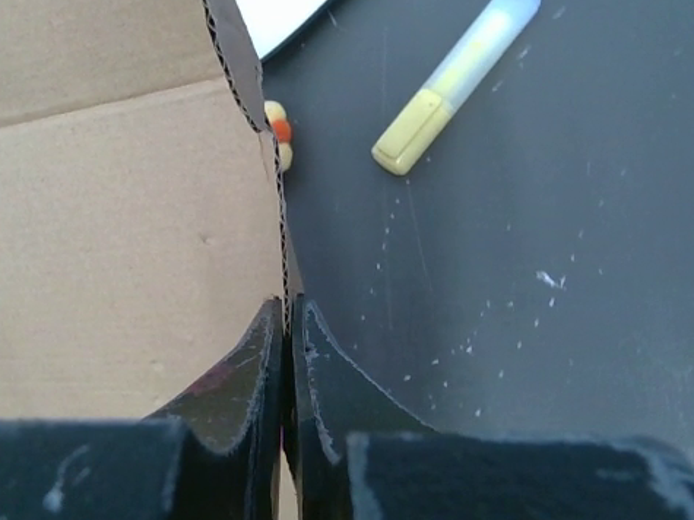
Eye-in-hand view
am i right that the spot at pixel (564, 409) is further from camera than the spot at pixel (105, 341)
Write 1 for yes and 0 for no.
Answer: 1
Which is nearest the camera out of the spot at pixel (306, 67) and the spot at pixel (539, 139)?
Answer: spot at pixel (539, 139)
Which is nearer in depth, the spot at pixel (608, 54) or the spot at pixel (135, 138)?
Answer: spot at pixel (135, 138)
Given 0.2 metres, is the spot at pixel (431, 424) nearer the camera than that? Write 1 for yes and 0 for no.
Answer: 0
